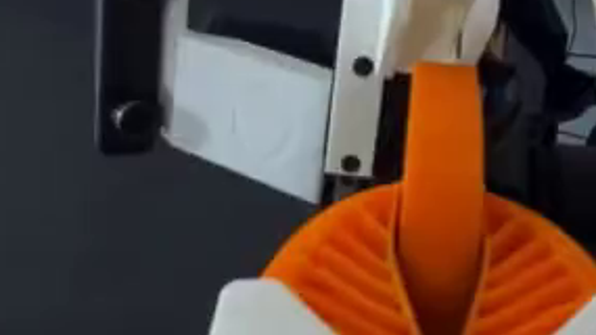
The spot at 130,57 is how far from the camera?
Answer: Looks like 36.1 centimetres.
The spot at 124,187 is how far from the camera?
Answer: Looks like 247.1 centimetres.
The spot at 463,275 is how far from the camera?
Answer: Looks like 13.8 centimetres.
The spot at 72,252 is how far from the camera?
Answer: Looks like 235.3 centimetres.
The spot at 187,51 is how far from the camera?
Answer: Looks like 35.6 centimetres.
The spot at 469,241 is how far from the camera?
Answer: Looks like 13.9 centimetres.
